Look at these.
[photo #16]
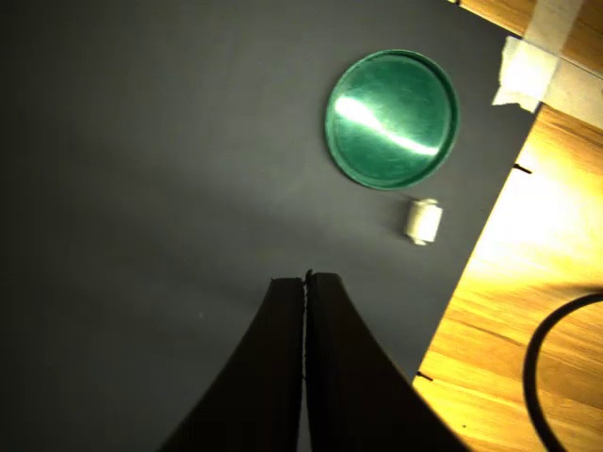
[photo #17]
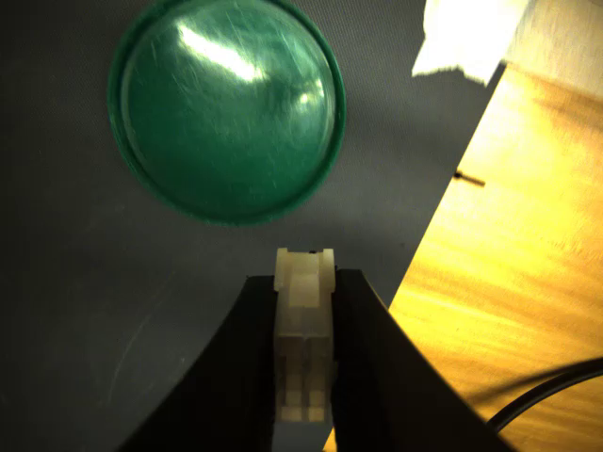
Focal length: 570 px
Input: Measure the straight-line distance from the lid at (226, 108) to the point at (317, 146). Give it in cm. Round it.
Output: 3 cm.
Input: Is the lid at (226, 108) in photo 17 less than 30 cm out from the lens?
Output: Yes.
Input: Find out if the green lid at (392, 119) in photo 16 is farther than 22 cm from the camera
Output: Yes.
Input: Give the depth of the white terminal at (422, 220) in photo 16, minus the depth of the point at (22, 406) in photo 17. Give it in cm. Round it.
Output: 9 cm.
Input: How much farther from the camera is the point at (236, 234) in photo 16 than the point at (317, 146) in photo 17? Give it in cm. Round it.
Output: 13 cm.
